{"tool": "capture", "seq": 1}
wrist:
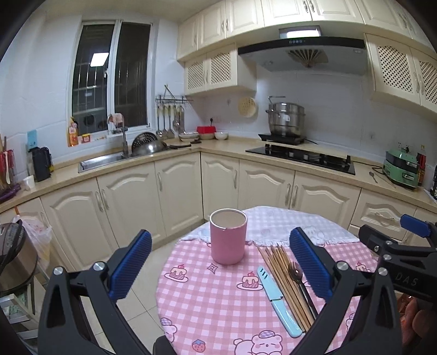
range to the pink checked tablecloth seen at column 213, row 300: 26.5 cm.
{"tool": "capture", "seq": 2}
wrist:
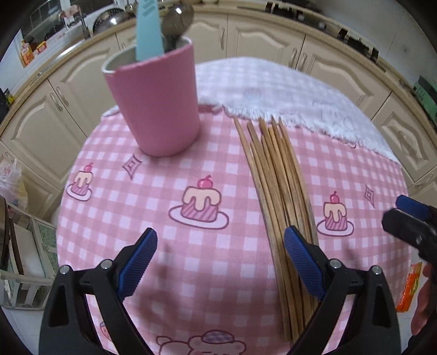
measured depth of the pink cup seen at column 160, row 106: 11.9 cm.
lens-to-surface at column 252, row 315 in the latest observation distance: 11.0 cm.
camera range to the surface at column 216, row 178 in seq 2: 16.7 cm.
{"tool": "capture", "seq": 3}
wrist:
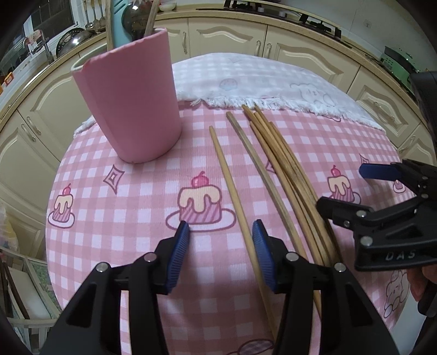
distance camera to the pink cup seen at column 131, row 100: 9.4 cm.
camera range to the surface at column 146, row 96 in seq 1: 149.5 cm.
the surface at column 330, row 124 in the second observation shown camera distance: 20.8 cm.
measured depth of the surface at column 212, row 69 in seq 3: 24.1 cm.
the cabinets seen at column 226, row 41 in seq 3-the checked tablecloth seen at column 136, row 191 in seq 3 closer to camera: The checked tablecloth.
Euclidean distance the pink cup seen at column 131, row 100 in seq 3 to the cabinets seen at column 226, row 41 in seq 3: 77.8 cm.
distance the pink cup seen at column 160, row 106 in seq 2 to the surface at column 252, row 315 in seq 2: 19.2 cm.
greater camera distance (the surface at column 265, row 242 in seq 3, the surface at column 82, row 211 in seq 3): The surface at column 82, row 211 in seq 3.
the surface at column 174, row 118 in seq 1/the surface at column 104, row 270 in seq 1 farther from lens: The surface at column 174, row 118 in seq 1.
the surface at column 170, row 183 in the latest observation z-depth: 14.2 cm.
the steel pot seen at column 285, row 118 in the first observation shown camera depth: 104.2 cm.
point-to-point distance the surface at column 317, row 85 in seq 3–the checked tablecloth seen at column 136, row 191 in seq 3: 33.9 cm.
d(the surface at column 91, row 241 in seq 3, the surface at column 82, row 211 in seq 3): 3.4 cm.
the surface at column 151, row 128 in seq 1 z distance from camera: 163.3 cm.
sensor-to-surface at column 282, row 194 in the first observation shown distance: 99.7 cm.
